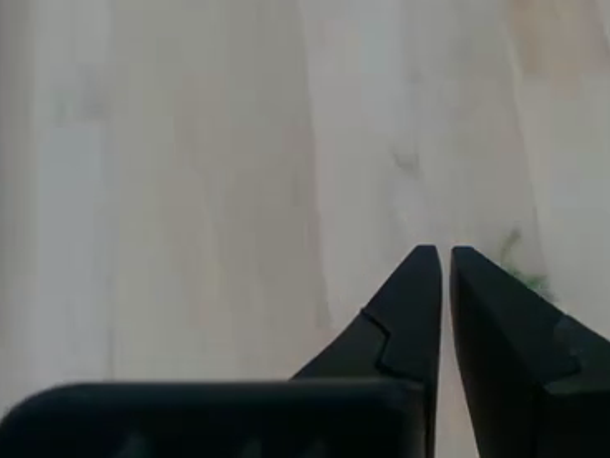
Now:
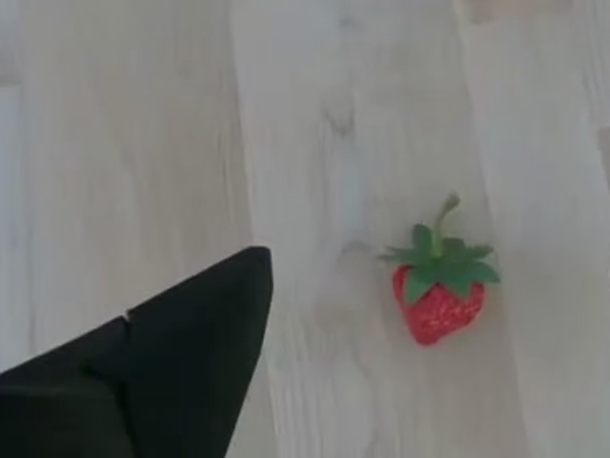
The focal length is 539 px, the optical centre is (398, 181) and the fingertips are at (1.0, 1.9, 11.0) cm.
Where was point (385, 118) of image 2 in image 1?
[446, 158]
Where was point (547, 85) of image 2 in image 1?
[593, 134]
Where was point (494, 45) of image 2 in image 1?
[546, 101]
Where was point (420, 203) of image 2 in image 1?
[480, 231]
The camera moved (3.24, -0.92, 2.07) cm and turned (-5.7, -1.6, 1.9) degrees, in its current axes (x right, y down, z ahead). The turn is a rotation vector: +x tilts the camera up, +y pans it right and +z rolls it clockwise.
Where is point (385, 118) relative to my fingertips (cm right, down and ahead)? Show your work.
Match in image 1: (446, 158)
Lens distortion: small
Without the rotation = (446, 158) rotated by (5.7, 1.6, -1.9) degrees = (460, 102)
Shift in x = 460 − 385 = 75 px
Pixels from centre = 460 − 398 = 62 px
Depth = (focal length × move right − pixels from centre × move ahead) ÷ shift = (539 × 3.24 − 62 × 2.07) ÷ 75 = (1746.36 − 128.34) ÷ 75 = 1618.02 ÷ 75 = 21.6 cm
Right of the camera = (x − centre x) × depth ÷ focal length = (385 − 398) × 21.6 ÷ 539 = -0.5 cm
Down from the camera = (y − centre y) × depth ÷ focal length = (118 − 181) × 21.6 ÷ 539 = -2.5 cm
From the fingertips = (right, down, depth) − fingertips = (-0.5, -2.5, 21.6) − (1.0, 1.9, 11.0) = (-1.5, -4.4, 10.6) cm
Between the fingers? no
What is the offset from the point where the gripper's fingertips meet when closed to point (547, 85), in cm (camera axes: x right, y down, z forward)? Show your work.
Match in image 1: (593, 134)
Lens distortion: small
Without the rotation = (593, 134) rotated by (5.7, 1.6, -1.9) degrees = (611, 72)
Shift in x = 611 − 547 = 64 px
Pixels from centre = 611 − 398 = 213 px
Depth = (focal length × move right − pixels from centre × move ahead) ÷ shift = (539 × 3.24 − 213 × 2.07) ÷ 64 = (1746.36 − 440.91) ÷ 64 = 1305.45 ÷ 64 = 20.4 cm
Right of the camera = (x − centre x) × depth ÷ focal length = (547 − 398) × 20.4 ÷ 539 = 5.6 cm
Down from the camera = (y − centre y) × depth ÷ focal length = (85 − 181) × 20.4 ÷ 539 = -3.6 cm
From the fingertips = (right, down, depth) − fingertips = (5.6, -3.6, 20.4) − (1.0, 1.9, 11.0) = (4.6, -5.5, 9.4) cm
Between the fingers? no
